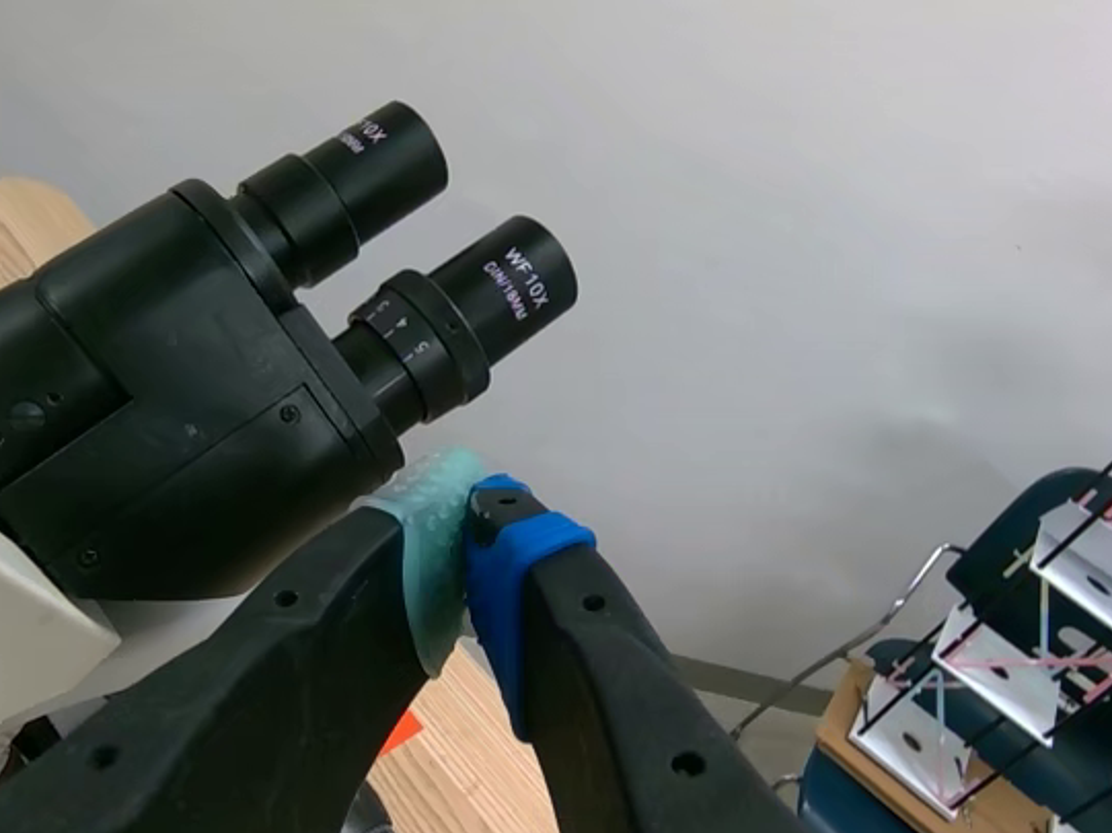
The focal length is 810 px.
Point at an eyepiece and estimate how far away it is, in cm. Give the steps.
Location: (315, 204)
Opposite edges: (317, 147), (375, 234)
Span in the image = sqrt((375 - 317)^2 + (234 - 147)^2) = 105 px
Real span ≈ 2.6 cm
Depth = focal length * real span / span in the image = 810 * 2.6 / 105 = 20.1 cm
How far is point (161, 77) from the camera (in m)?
0.947
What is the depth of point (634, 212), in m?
1.010
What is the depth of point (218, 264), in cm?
16.1
